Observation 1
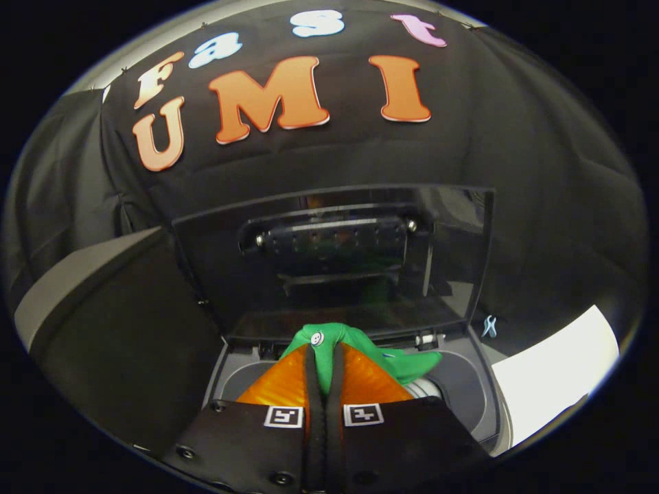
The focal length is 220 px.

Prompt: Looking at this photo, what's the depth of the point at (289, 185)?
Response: 717 mm

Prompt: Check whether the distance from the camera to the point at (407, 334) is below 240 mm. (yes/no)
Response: no

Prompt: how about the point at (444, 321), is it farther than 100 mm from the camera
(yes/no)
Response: yes

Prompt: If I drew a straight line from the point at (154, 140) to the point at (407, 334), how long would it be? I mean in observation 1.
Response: 1133 mm

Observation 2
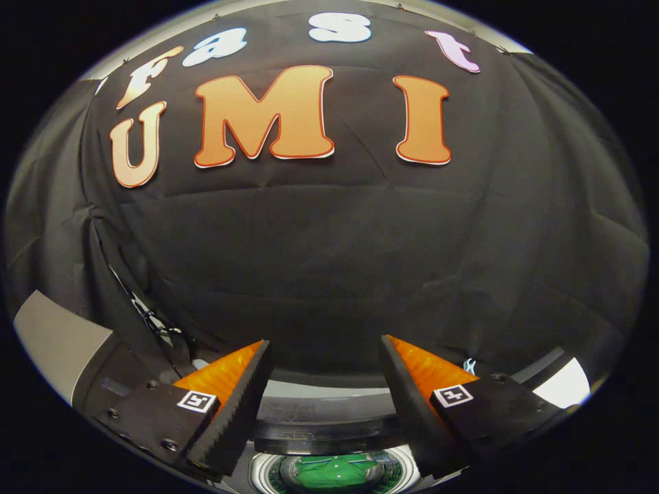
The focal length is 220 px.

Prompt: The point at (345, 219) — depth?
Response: 596 mm

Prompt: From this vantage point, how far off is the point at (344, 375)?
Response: 958 mm

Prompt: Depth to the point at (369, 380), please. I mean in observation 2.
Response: 988 mm

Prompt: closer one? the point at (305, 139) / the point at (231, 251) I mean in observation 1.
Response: the point at (231, 251)

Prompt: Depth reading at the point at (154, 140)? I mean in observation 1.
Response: 624 mm

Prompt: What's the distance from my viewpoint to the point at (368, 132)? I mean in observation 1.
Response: 619 mm

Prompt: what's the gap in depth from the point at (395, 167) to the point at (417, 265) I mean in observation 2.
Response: 117 mm

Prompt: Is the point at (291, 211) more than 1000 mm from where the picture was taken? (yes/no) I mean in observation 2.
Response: no

